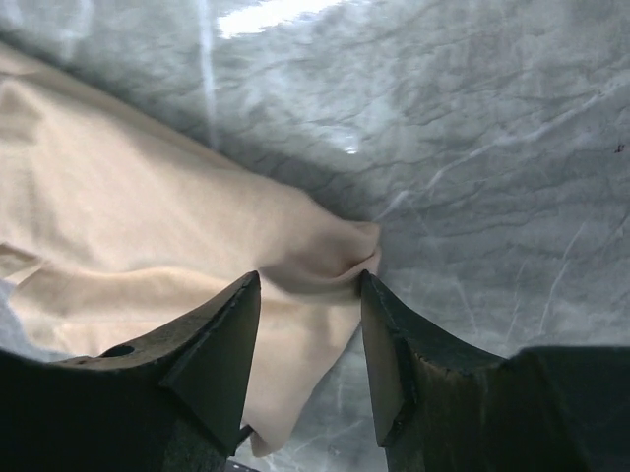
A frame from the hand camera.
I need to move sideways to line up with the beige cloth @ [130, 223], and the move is 9 centimeters to the left.
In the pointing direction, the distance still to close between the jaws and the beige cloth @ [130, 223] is 4 centimeters.
